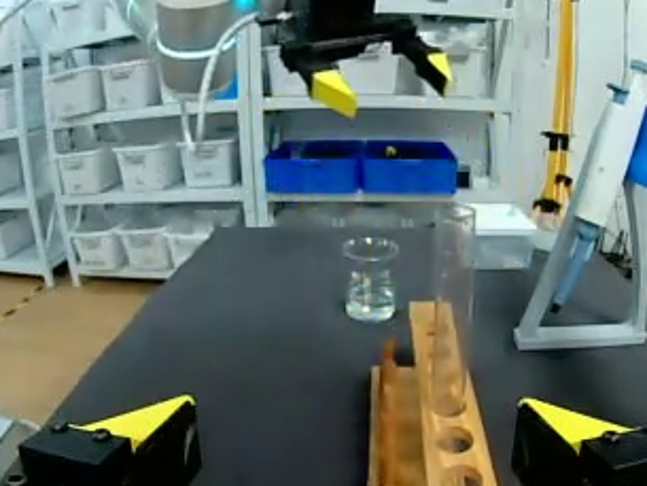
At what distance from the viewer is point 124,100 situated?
1.991m

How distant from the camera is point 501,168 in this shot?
211.4 centimetres

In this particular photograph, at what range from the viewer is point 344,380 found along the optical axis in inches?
16.26

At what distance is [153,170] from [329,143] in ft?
3.004

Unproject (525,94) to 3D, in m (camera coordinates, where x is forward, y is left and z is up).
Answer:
(2.190, -1.095, 0.825)

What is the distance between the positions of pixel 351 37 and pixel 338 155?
70.89 inches

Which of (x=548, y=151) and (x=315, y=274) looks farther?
(x=548, y=151)

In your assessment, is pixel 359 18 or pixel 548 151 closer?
pixel 359 18

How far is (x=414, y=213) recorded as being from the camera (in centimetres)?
226.2

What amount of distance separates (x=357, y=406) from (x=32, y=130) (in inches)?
102.61

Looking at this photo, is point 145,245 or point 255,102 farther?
point 145,245

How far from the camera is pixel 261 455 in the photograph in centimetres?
32.4

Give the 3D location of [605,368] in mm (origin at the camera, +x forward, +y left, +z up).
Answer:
(383, -289, -130)

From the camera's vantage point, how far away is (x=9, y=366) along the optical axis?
5.311 feet

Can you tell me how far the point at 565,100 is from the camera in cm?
165.1

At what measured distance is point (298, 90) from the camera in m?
1.905

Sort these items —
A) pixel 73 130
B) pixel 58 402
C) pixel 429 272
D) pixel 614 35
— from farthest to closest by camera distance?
pixel 73 130, pixel 614 35, pixel 58 402, pixel 429 272

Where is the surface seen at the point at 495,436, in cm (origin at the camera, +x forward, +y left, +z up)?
(32.2, -13.8, -15.8)

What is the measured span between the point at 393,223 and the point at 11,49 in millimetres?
2391

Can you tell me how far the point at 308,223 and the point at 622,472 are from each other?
2.266 metres

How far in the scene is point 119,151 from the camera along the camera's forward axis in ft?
6.739

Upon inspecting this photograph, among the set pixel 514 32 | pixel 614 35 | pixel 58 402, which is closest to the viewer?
pixel 58 402

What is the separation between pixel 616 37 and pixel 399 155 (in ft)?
4.992
